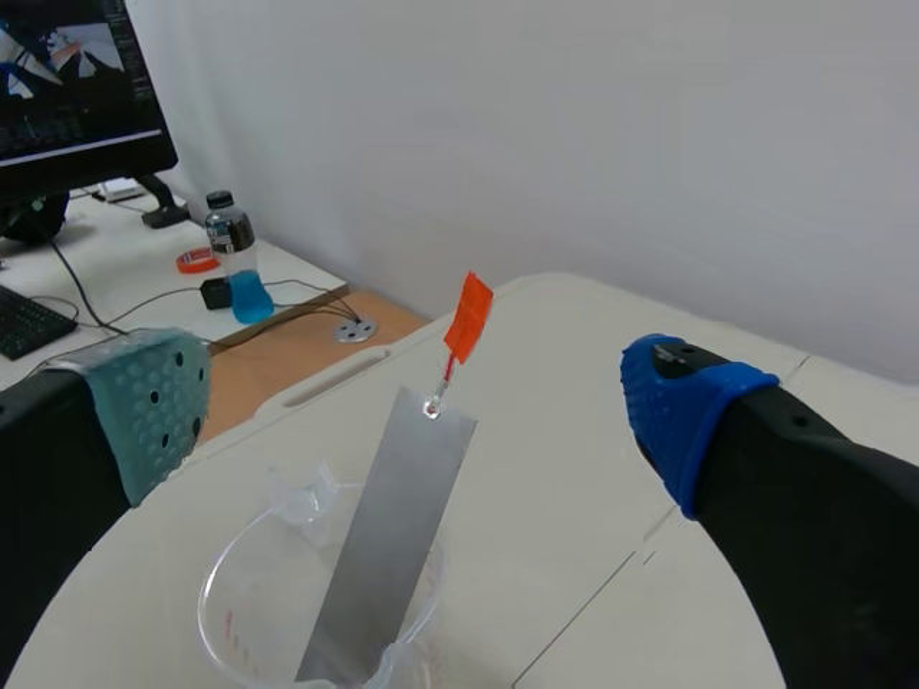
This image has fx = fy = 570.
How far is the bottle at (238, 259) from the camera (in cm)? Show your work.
Real span ≈ 22.3 cm
Edge pixels: (217, 191), (257, 321)
Apparent span = √((257 − 217)² + (321 − 191)²) = 136 px
Depth = focal length × real span / apparent span = 570 × 22.3 / 136 = 93.5 cm
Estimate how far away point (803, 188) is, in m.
0.46
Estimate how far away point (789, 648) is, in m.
0.08
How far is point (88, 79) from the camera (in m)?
1.07
